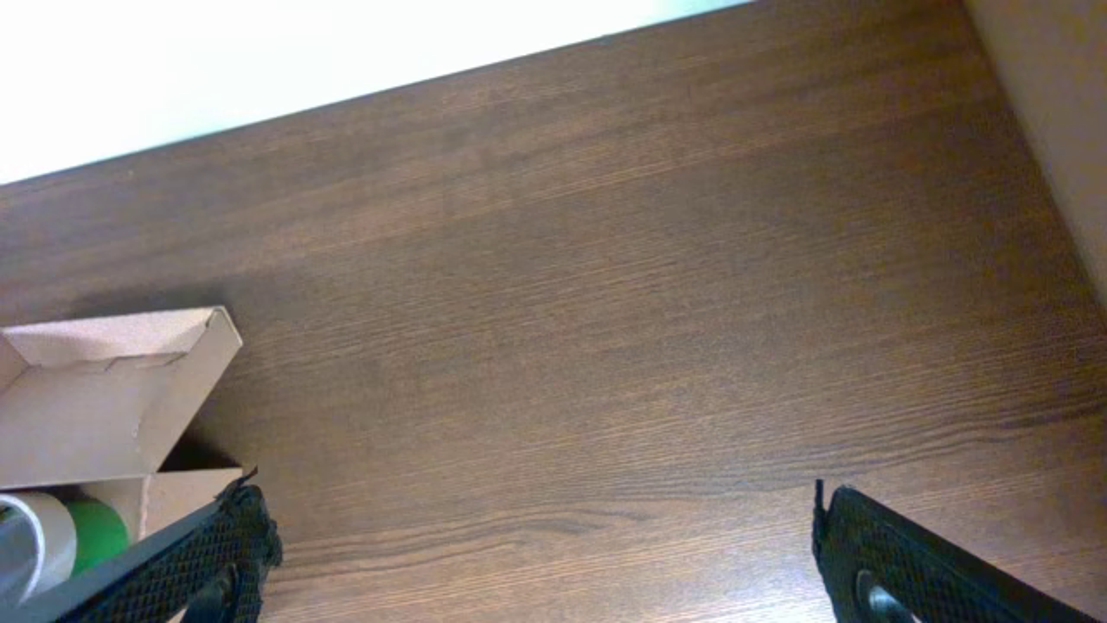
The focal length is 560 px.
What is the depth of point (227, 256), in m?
0.509
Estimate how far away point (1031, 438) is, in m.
0.416
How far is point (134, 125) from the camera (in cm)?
51.5
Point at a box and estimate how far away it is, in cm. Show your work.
Location: (109, 379)
Endpoints: (121, 317), (121, 518)
Size in pixels = 518 − 317 = 201 px
Physical size ≈ 16.6 cm
Depth = focal length × physical size ÷ size in pixels = 560 × 16.6 ÷ 201 = 46.2 cm
